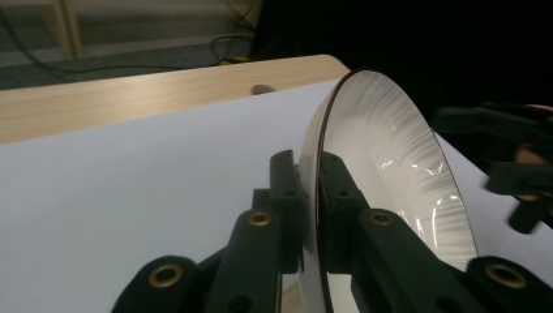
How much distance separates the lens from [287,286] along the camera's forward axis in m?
0.24

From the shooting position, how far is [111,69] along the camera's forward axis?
1343 millimetres

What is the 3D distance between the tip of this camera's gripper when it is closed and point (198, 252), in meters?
0.17

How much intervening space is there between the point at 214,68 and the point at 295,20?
1.05m

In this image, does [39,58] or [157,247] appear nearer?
[157,247]

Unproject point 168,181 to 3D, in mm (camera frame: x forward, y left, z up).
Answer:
(284, 109, -25)

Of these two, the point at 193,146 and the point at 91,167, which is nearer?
the point at 91,167

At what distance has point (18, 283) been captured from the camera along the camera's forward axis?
0.20 m

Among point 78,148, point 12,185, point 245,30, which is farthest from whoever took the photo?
point 245,30

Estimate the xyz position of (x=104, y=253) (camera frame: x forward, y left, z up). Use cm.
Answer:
(22.5, 13.8, -7.8)

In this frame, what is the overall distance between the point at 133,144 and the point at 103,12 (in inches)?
62.92

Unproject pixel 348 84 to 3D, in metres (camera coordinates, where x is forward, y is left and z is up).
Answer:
(0.159, -0.040, 0.041)

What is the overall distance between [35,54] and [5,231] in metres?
1.44

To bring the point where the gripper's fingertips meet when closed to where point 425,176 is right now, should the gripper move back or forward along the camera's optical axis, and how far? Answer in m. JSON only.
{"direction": "forward", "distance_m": 0.096}

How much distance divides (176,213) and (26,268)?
4.34 inches

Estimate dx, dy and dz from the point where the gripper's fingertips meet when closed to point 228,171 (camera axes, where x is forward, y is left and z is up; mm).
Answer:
(202, 63, -9)

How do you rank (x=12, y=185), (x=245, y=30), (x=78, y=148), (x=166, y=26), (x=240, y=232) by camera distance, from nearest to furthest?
1. (x=240, y=232)
2. (x=12, y=185)
3. (x=78, y=148)
4. (x=166, y=26)
5. (x=245, y=30)

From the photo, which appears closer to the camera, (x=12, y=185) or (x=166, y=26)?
(x=12, y=185)

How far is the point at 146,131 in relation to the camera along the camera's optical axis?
31.5cm

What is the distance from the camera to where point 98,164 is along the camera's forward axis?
0.27 meters

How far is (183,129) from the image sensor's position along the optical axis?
33.3 centimetres

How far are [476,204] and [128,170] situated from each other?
46.9 centimetres

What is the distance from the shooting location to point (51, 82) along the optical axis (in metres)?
1.18

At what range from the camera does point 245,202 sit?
0.30m

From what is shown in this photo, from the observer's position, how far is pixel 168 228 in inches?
9.99

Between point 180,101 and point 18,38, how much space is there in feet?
4.66

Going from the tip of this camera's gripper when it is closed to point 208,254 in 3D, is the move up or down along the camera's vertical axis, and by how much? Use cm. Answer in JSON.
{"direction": "down", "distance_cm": 8.0}
